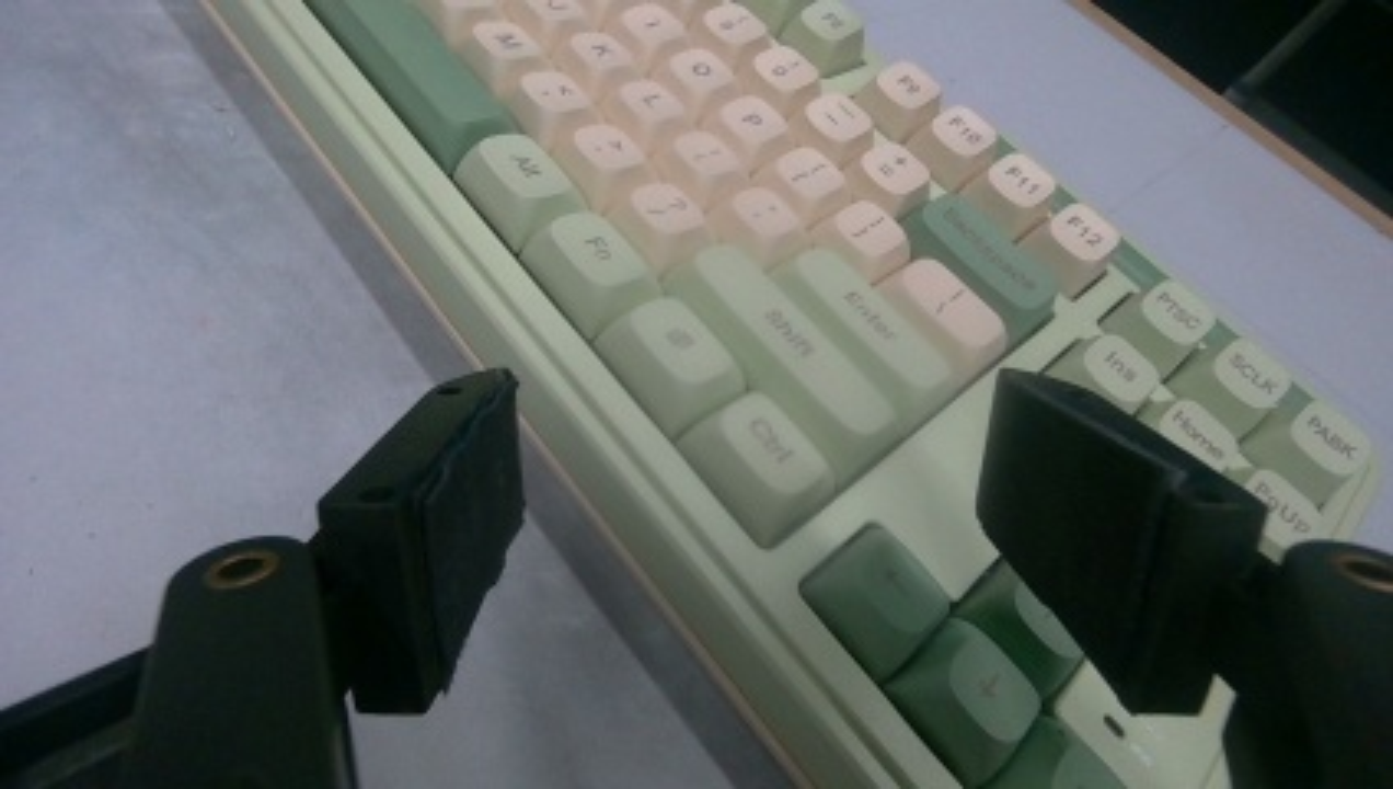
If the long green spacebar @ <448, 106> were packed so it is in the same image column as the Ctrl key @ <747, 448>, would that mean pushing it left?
No.
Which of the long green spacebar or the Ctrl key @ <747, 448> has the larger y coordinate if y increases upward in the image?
The long green spacebar.
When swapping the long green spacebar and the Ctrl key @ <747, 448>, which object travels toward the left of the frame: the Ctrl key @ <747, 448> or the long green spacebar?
The Ctrl key.
